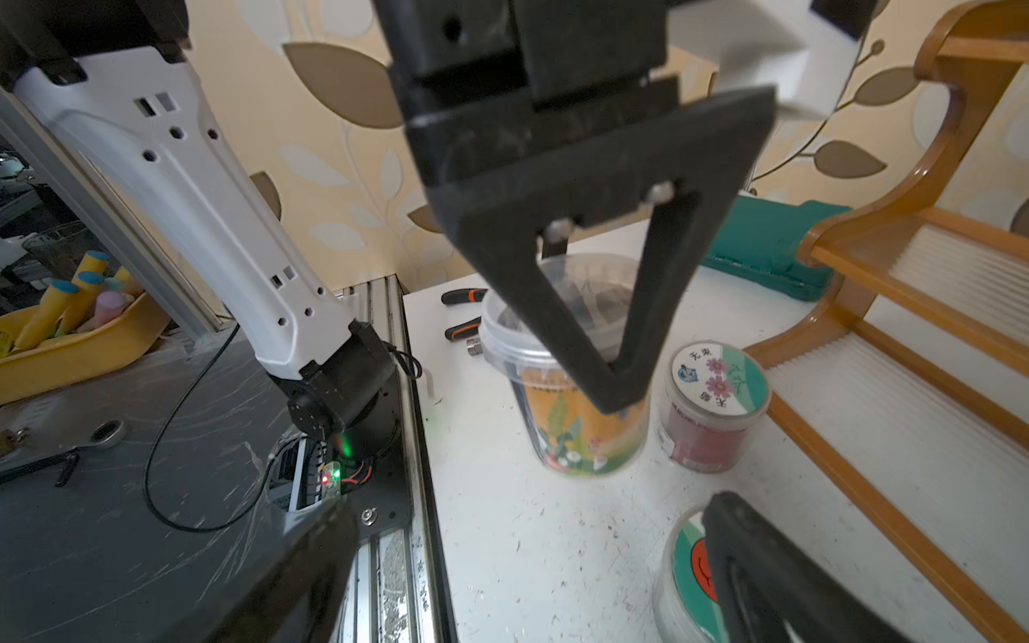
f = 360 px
Query: What size is the container at (716,382) along its longest edge? I need it in m. Leave out the unit.
Result: 0.11
Query: What is the depth value of the container at (716,382)? I need it in m. Leave out the unit.
Result: 0.31
